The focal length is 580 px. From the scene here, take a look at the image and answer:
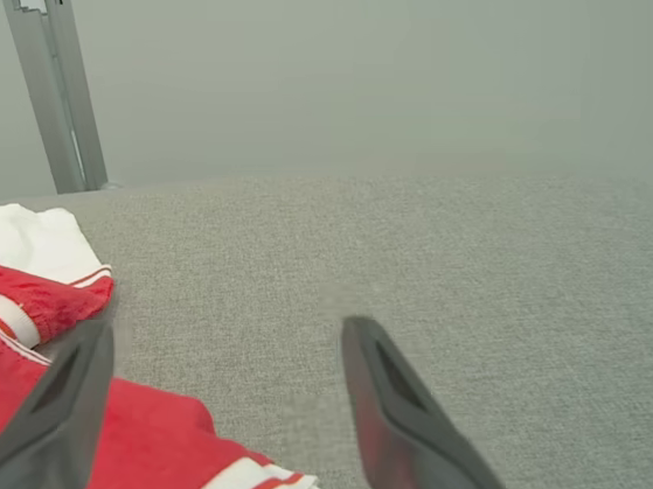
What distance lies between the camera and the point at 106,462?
0.158 meters

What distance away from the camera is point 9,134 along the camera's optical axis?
685mm

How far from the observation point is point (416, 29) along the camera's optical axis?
0.740 m

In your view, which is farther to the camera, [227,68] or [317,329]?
[227,68]

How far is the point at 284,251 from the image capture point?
344mm

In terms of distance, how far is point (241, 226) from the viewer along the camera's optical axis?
0.373 metres

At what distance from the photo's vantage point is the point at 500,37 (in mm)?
765

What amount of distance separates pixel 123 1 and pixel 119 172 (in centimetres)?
21.6

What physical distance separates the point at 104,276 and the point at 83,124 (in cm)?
50.0

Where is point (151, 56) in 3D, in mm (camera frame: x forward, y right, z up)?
(693, -214, 231)

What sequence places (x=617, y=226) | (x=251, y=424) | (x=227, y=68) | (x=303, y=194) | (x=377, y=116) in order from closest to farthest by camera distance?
(x=251, y=424), (x=617, y=226), (x=303, y=194), (x=227, y=68), (x=377, y=116)

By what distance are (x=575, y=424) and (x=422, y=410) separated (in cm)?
18.3

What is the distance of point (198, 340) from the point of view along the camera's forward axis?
0.269 metres

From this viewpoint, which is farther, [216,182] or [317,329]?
[216,182]

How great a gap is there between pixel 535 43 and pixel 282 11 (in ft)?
1.025

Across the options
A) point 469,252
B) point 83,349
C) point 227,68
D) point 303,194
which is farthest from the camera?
point 227,68

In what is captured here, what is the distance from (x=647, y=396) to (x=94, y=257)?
0.279 m

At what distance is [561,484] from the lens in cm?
21.8

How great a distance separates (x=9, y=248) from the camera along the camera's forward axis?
320 millimetres

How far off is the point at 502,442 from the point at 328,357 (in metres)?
0.078

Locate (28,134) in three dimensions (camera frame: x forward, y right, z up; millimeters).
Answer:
(691, -381, 144)

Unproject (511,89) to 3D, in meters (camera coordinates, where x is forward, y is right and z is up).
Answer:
(0.801, 0.226, 0.194)
